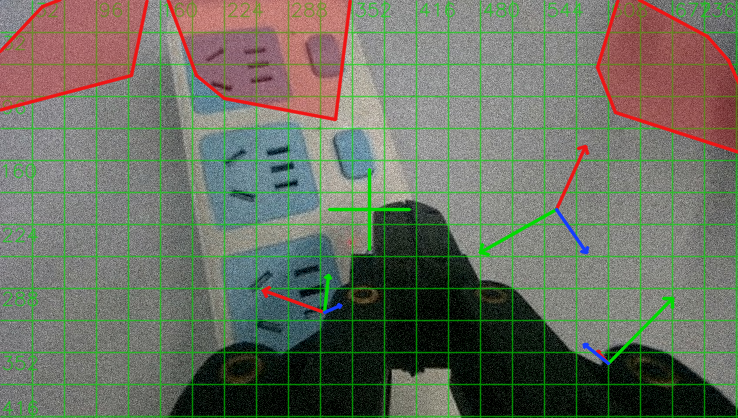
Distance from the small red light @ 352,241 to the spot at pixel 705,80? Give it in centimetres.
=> 23.1 centimeters
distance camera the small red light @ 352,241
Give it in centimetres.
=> 12.5 centimeters
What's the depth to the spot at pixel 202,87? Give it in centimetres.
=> 13.4 centimeters
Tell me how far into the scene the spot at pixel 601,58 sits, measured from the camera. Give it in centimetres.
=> 20.6 centimeters
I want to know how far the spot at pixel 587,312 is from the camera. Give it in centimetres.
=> 16.1 centimeters
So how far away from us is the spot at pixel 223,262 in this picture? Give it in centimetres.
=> 11.7 centimeters
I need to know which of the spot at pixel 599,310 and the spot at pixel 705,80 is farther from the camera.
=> the spot at pixel 705,80
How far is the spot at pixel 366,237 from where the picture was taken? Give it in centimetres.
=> 12.6 centimeters
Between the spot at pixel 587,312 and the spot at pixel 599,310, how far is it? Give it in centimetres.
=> 0.6 centimeters
